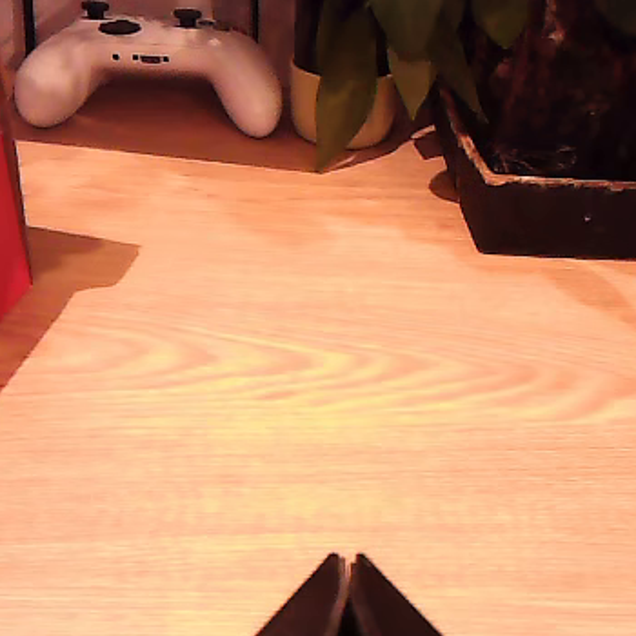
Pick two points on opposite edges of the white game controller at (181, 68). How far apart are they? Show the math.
Actual size ≈ 14.6 cm
Endpoints: (25, 61), (274, 73)
Size in pixels = √((274 − 25)² + (73 − 61)²) = 249 px
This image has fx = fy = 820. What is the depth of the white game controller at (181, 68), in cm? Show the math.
Distance = focal length × actual size / size in pixels = 820 × 14.6 / 249 = 48.1 cm
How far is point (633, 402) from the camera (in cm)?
33.2
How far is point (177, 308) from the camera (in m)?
0.364
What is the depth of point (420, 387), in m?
0.331
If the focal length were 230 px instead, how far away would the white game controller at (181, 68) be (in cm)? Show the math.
Distance = focal length × actual size / size in pixels = 230 × 14.6 / 249 = 13.5 cm
